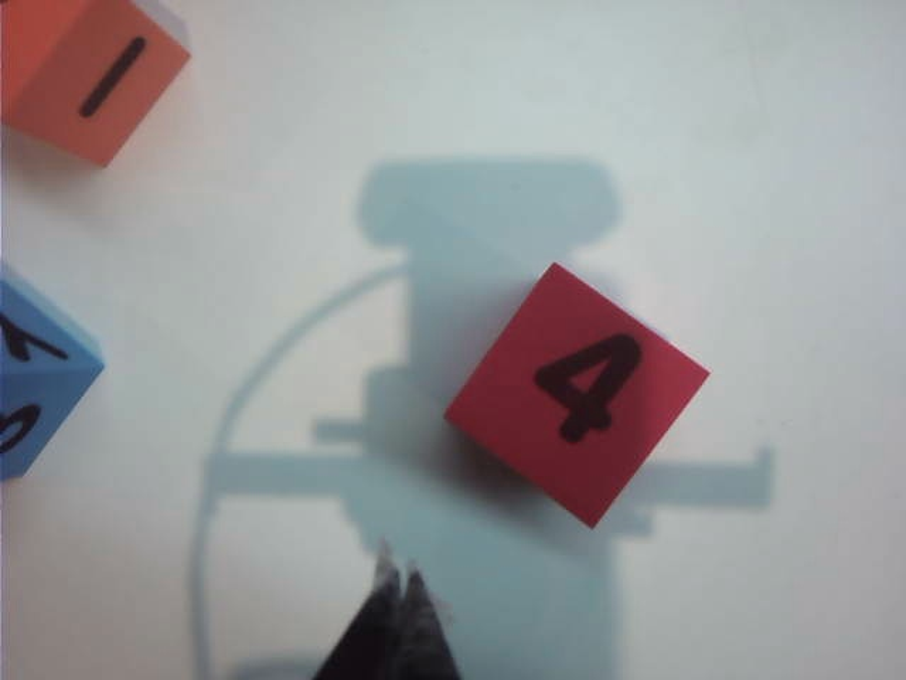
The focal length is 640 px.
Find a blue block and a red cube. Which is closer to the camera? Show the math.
Blue block: pixel (51, 361), depth ~ 20.6 cm
Red cube: pixel (576, 390), depth ~ 16.9 cm
Comparison: 16.9 < 20.6
Closer: red cube
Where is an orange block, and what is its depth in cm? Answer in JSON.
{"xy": [89, 64], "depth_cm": 19.2}
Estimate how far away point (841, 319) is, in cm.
21.2
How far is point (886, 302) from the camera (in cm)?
21.1
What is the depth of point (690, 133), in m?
0.216
